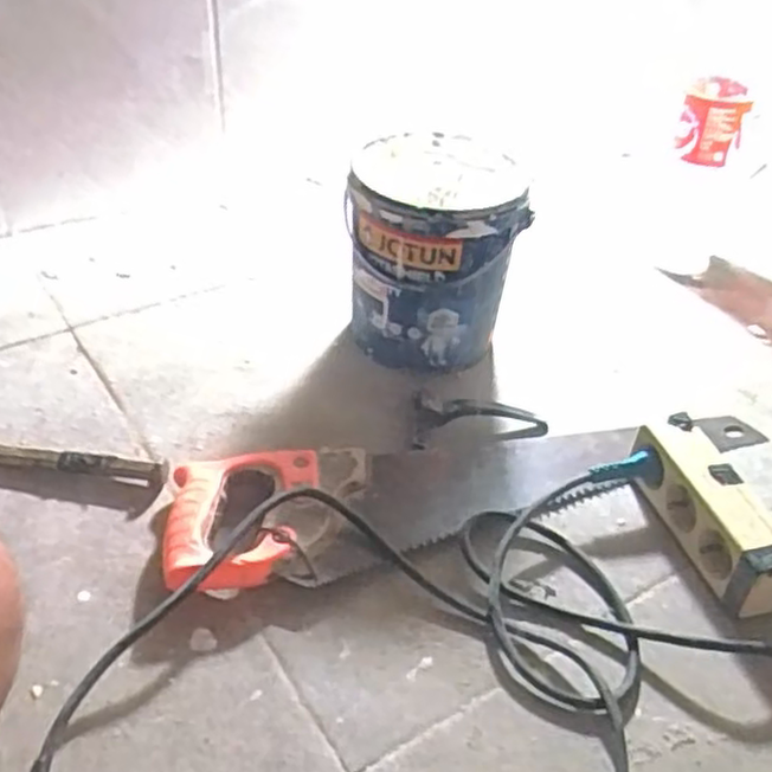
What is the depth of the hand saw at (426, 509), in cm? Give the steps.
Edge pixels: (172, 479), (631, 449)
Actual span: about 35.4 cm
Span in pixels = sqrt((631 - 172)^2 + (479 - 449)^2) = 460 px
Focal length: about 840 px
Depth = focal length * actual span / span in pixels = 840 * 35.4 / 460 = 64.6 cm
